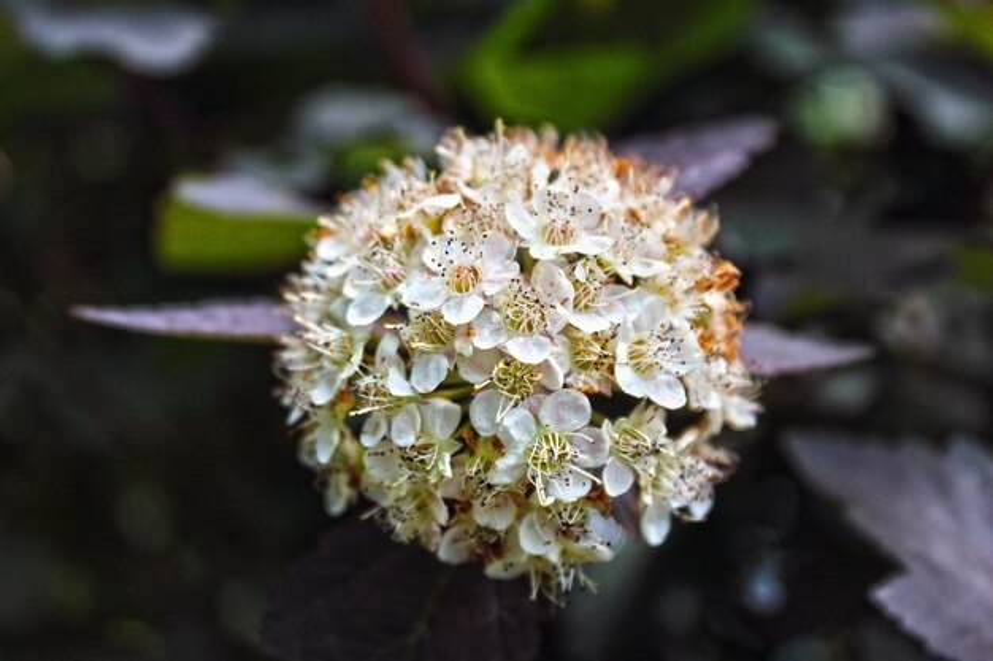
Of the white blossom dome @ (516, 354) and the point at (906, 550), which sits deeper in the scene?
The point at (906, 550)
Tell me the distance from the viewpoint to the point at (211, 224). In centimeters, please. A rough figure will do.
21 centimeters
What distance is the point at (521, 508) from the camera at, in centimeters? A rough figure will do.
16 centimeters
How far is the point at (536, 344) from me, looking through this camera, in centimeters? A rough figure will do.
16 centimeters
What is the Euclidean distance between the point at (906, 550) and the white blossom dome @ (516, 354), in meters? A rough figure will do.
0.06 meters
